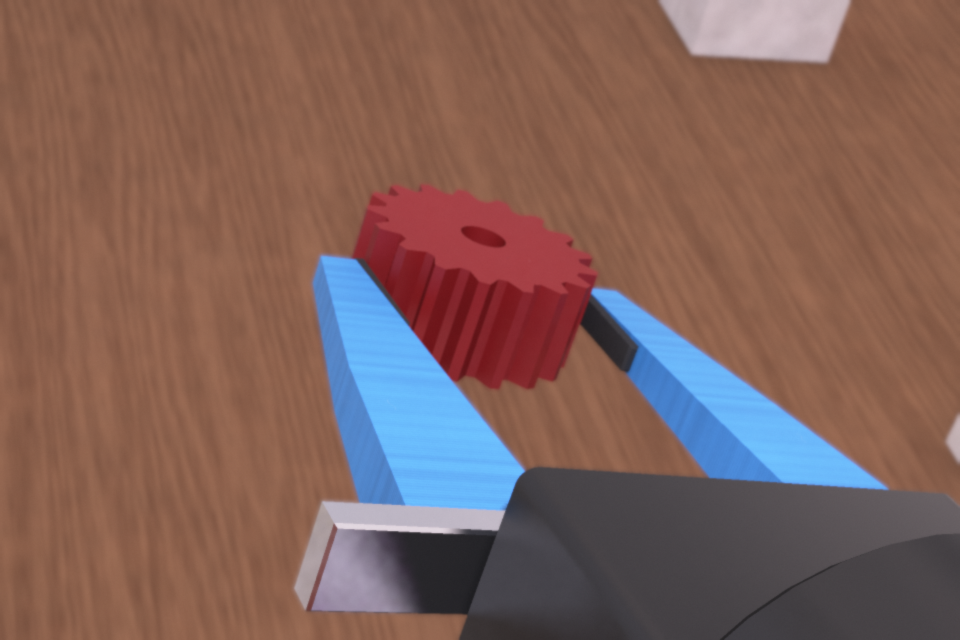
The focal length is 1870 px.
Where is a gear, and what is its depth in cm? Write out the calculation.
Pixel: (478, 282)
Edges: (355, 246), (577, 327)
Apparent size = sqrt((577 - 355)**2 + (327 - 246)**2) = 236 px
Actual size ~ 4.2 cm
Distance = focal length * actual size / apparent size = 1870 * 4.2 / 236 = 33.3 cm
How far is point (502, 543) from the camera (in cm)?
24.6
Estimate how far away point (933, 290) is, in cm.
231.2
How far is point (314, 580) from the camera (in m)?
0.241
